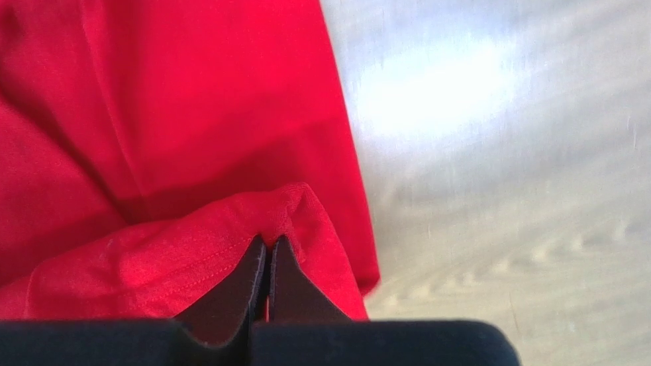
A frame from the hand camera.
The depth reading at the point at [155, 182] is 0.205 meters.
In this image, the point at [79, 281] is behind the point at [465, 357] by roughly 0.167 meters.
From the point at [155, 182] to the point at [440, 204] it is 0.147 meters.
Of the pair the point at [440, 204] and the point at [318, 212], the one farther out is the point at [440, 204].
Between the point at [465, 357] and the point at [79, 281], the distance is 0.215 meters.
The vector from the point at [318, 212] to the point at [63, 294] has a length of 0.132 meters.
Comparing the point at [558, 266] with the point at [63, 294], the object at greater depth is the point at [558, 266].
